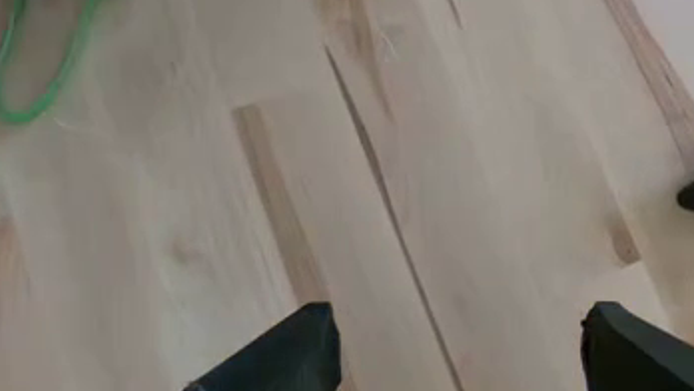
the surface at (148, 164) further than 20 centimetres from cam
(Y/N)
Y.

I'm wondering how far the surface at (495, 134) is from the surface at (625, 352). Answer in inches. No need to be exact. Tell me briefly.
Going straight from the surface at (625, 352) to the surface at (495, 134) covers 7 inches.

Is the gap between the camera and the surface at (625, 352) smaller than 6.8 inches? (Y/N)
Y.

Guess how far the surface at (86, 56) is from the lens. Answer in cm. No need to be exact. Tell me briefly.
The estimated depth of the surface at (86, 56) from the camera is 27 centimetres.

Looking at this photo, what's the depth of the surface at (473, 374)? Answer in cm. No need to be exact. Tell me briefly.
Seen from the camera, the surface at (473, 374) lies at a depth of 24 centimetres.

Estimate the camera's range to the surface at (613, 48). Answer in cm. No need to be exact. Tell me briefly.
The z-distance from the camera to the surface at (613, 48) is 27 centimetres.

